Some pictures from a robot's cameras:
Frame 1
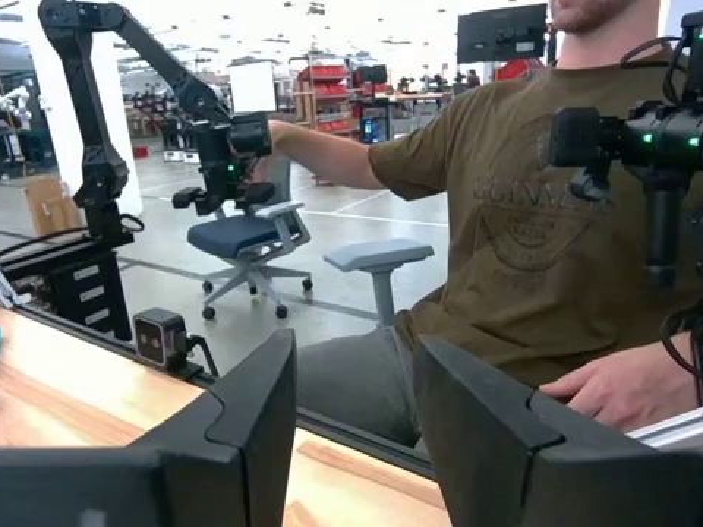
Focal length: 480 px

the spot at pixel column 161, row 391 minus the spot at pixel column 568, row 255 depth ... -6 in
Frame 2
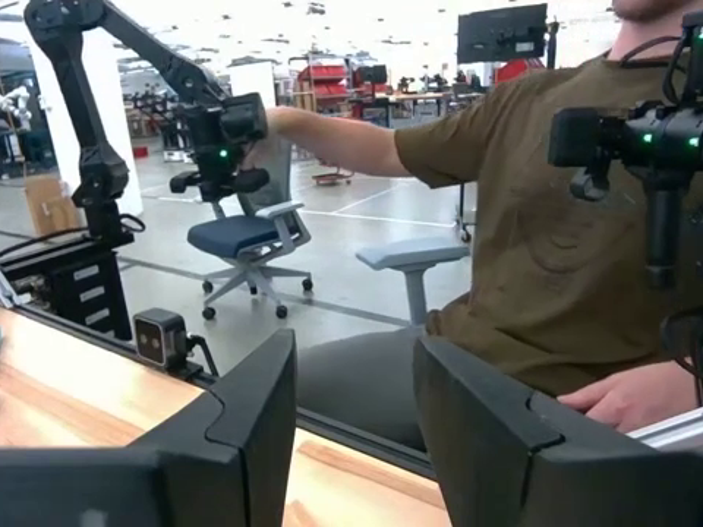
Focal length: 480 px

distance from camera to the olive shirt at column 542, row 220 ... 23 in
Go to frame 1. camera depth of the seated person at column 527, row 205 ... 22 in
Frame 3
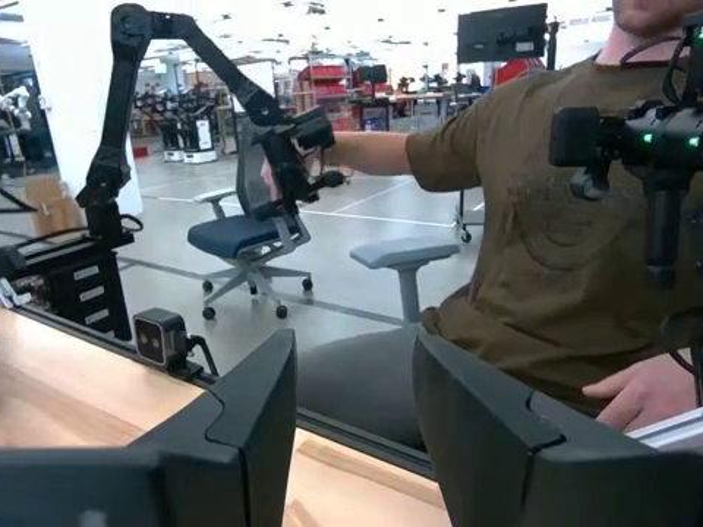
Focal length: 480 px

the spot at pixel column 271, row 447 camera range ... 3 in
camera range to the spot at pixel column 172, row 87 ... 183 in
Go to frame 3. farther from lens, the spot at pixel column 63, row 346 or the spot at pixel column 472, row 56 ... the spot at pixel column 472, row 56
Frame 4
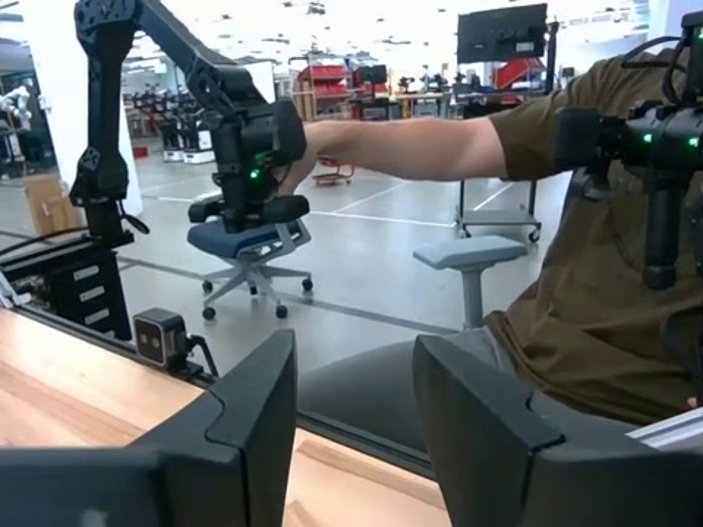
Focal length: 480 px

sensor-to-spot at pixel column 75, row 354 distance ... 19 in
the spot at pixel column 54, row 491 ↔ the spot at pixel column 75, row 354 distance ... 21 in
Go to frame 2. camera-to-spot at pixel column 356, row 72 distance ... 174 in
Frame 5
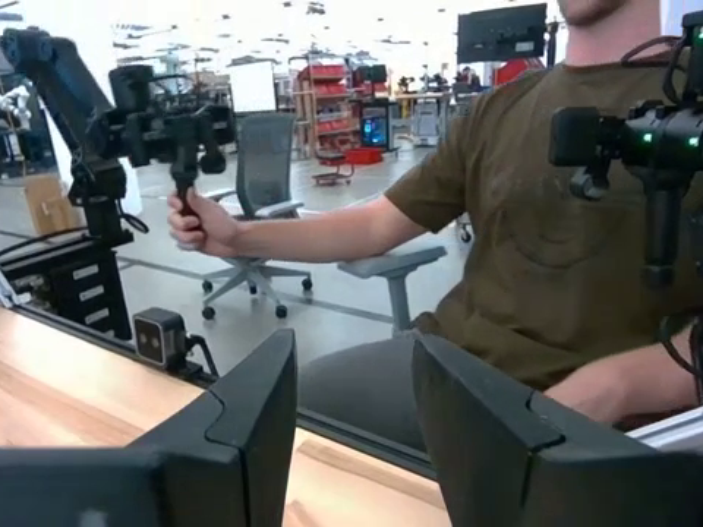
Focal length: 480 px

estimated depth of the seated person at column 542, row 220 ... 22 in
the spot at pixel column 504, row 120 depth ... 24 in
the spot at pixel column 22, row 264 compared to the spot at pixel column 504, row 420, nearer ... the spot at pixel column 504, row 420
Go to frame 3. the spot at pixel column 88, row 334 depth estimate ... 20 in
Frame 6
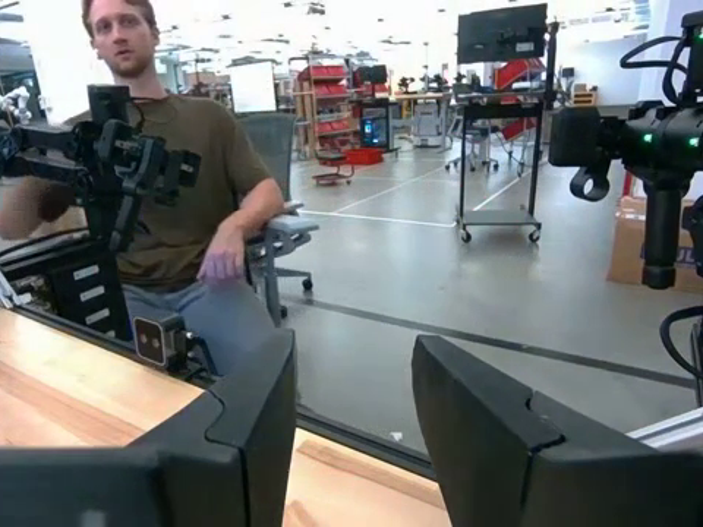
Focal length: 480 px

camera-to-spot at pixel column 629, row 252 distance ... 105 in
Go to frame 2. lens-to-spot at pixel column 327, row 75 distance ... 173 in
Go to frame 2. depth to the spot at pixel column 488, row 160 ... 25 in
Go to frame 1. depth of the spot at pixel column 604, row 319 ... 21 in
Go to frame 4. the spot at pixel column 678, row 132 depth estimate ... 15 in
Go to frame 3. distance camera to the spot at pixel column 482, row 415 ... 3 in
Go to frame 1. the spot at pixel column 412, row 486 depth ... 12 in
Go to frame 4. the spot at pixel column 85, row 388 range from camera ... 16 in
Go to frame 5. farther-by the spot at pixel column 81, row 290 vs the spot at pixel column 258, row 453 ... 28 in
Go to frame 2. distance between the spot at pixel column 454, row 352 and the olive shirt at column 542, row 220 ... 21 in
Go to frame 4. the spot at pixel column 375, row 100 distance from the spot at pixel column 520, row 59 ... 62 in
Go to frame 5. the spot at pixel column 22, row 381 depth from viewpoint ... 17 in
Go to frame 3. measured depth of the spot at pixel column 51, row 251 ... 30 in
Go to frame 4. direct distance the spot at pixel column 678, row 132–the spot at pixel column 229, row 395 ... 16 in
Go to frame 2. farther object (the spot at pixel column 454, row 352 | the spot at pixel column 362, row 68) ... the spot at pixel column 362, row 68
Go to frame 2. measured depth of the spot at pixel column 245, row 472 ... 2 in
